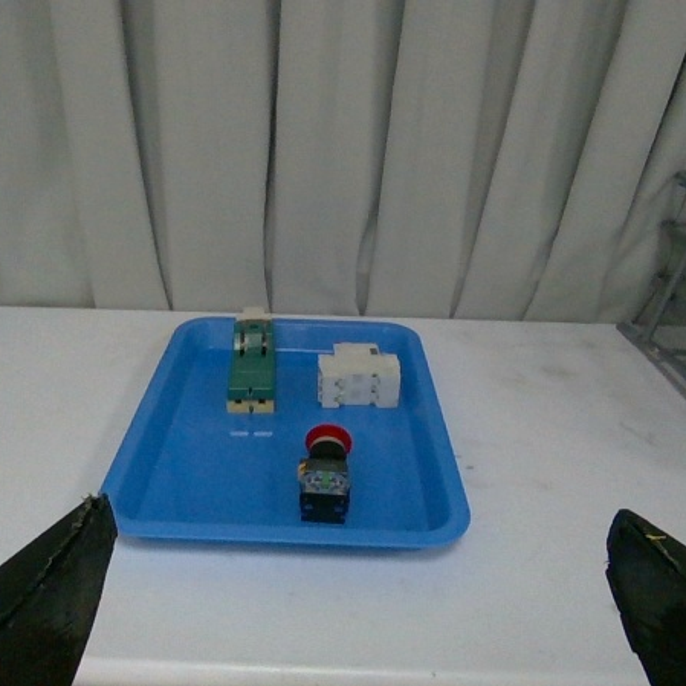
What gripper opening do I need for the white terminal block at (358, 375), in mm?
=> Probably around 76 mm.
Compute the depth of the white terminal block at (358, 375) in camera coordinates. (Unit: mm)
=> 577 mm or so.
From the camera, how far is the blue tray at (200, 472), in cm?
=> 50.5 cm.
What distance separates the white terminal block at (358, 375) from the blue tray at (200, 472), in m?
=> Roughly 0.175 m in a straight line.
